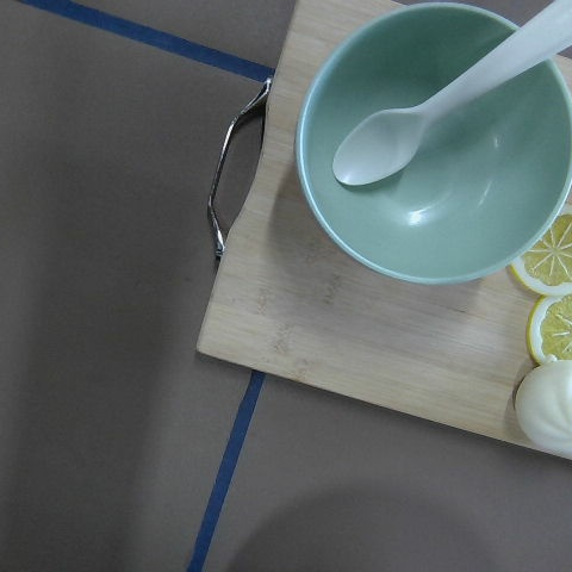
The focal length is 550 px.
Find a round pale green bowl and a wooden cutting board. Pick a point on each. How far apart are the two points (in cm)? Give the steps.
Round pale green bowl: at (484, 187), depth ≈ 31.1 cm
Wooden cutting board: at (298, 312), depth ≈ 34.6 cm
Difference in the image plane ≈ 12.6 cm
Depth difference = 34.6 − 31.1 = 3.5 cm
Straight-line distance = √(difference in the image plane² + depth difference²) = √(12.6² + 3.5²) = 13.1 cm
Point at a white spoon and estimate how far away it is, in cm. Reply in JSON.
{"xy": [384, 142], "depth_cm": 30.4}
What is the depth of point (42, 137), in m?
0.341
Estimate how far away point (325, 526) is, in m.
0.368
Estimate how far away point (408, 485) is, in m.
0.367
